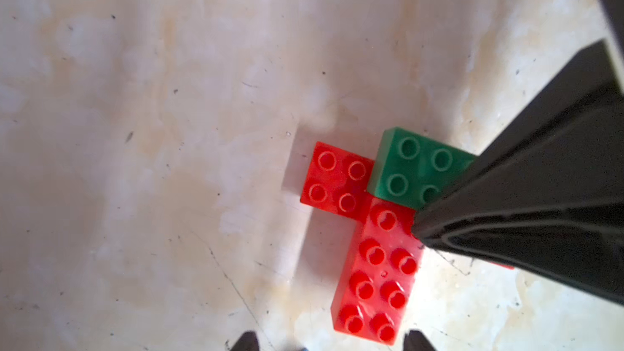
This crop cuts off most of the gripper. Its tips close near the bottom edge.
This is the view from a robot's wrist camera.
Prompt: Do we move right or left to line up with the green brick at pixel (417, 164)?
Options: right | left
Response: right

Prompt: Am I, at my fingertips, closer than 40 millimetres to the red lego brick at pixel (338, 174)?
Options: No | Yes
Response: No

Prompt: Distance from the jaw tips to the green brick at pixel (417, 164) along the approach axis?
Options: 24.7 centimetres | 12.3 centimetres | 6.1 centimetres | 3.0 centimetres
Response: 6.1 centimetres

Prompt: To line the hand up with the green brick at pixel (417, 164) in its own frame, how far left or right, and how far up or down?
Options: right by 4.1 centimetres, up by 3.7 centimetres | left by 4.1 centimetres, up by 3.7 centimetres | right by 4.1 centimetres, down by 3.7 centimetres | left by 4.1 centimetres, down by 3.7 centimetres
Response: right by 4.1 centimetres, up by 3.7 centimetres

